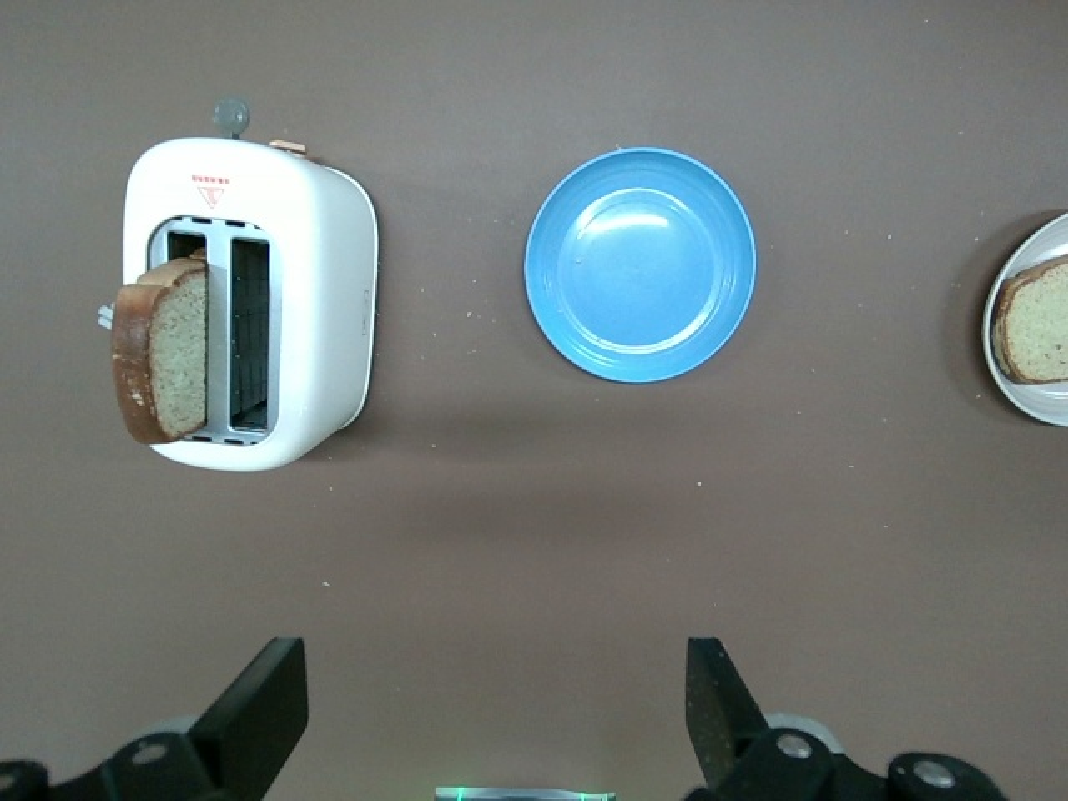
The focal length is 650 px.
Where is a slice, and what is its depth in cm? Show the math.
Pixel: (161, 309)
Endpoints: (159, 267), (159, 443)
Size in pixels = 443 − 267 = 176 px
Real size ≈ 10.5 cm
Depth = focal length × real size / size in pixels = 650 × 10.5 / 176 = 38.8 cm
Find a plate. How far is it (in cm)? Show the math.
Pixel: (639, 246)
Endpoints: (640, 149), (640, 381)
Size in pixels = 381 − 149 = 232 px
Real size ≈ 19.6 cm
Depth = focal length × real size / size in pixels = 650 × 19.6 / 232 = 54.9 cm
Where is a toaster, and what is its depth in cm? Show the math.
Pixel: (284, 224)
Endpoints: (251, 142), (251, 469)
Size in pixels = 469 − 142 = 327 px
Real size ≈ 21.7 cm
Depth = focal length × real size / size in pixels = 650 × 21.7 / 327 = 43.1 cm
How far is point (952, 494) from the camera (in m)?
0.625
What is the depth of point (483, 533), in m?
0.631
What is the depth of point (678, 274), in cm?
57.2
